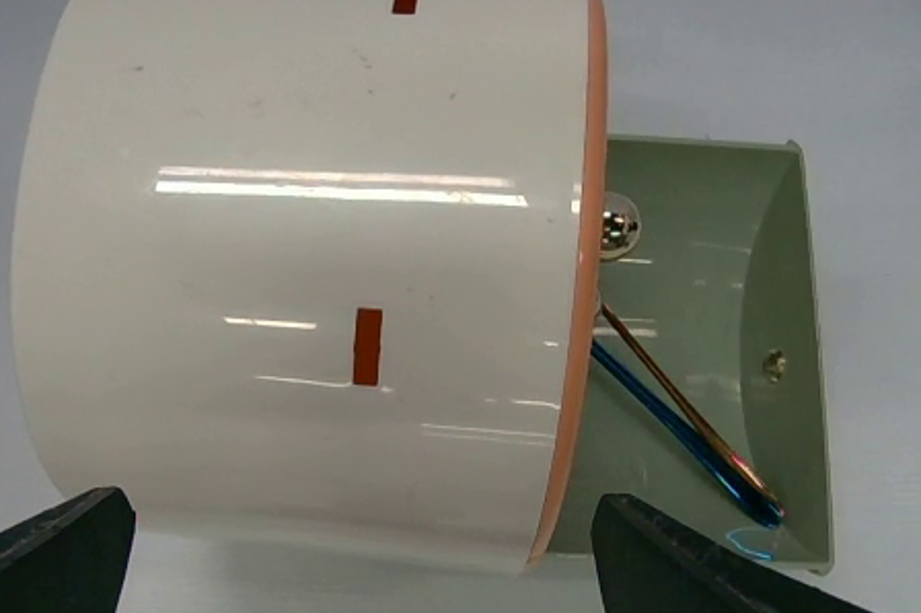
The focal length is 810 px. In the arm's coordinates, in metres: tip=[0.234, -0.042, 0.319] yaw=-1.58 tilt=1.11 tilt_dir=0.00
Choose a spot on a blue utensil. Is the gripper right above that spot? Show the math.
Blue utensil: at (691, 449)
Going straight down, the gripper lands at: (375, 547)
Offset right in the picture ≈ 0.166 m
Offset up in the picture ≈ 0.066 m
Picture right, in the arm's axes = (cos(yaw), sin(yaw)) = (cos(-1.58), sin(-1.58)) = (-0.009, -1.000)
Picture up, in the arm's axes = (-sin(yaw), cos(yaw)) = (1.000, -0.009)
Move = offset right × picture right + offset up × picture up = 0.166 × (-0.009, -1.000) + 0.066 × (1.000, -0.009) = (0.065, -0.167) m
Goal = tip + move = (0.234, -0.042) + (0.065, -0.167) = (0.299, -0.209) m
Length of the move = √(0.065² + (-0.167)²) = 0.179 m
Lined up (within 0.02 m)? 0.179 ≥ 0.02, so no
